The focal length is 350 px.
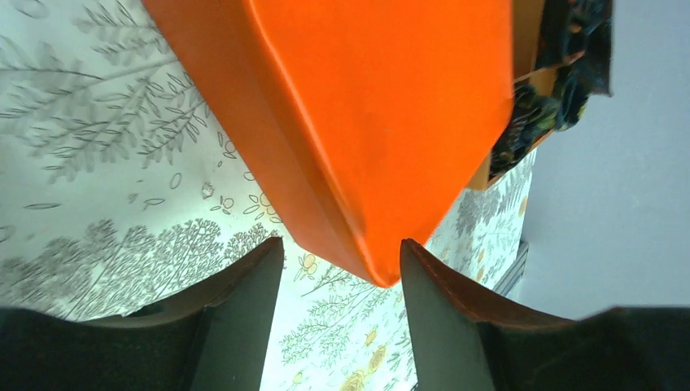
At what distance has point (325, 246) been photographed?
0.603 ft

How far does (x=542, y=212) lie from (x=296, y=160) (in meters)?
0.699

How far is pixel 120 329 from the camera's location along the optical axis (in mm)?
44

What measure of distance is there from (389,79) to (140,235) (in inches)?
4.91

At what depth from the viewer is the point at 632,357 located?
35 mm

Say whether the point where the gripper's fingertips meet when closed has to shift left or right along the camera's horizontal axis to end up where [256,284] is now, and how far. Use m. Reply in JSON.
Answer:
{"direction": "left", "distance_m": 0.026}

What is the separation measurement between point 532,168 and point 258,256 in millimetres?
615

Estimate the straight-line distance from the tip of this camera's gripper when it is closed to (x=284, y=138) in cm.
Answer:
5.0

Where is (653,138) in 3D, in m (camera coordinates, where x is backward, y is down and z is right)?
(-0.547, -0.096, 0.485)

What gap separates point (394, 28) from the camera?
14.1 centimetres

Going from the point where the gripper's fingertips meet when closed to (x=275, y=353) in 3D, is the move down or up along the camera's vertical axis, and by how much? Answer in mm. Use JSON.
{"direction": "down", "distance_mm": 83}

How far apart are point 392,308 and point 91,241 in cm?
26.9

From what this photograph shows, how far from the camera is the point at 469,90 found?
204mm

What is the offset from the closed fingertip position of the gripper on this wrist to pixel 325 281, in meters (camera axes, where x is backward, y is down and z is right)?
(-0.102, 0.040, -0.014)

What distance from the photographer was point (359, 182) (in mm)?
146

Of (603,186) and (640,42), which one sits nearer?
(640,42)

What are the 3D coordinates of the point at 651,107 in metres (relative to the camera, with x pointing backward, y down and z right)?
(-0.536, -0.143, 0.471)

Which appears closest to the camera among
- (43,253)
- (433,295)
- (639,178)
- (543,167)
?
(433,295)

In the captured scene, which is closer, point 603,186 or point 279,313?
point 279,313

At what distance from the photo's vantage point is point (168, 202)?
0.154 metres

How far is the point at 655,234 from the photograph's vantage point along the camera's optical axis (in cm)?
58.9

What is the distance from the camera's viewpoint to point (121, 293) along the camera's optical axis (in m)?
0.148

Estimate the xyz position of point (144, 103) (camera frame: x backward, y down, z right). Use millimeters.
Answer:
(-137, -38, -80)

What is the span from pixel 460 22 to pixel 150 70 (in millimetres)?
148

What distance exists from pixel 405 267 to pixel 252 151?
8.4 cm

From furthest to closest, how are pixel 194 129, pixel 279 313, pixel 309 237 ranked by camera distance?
pixel 279 313 → pixel 309 237 → pixel 194 129
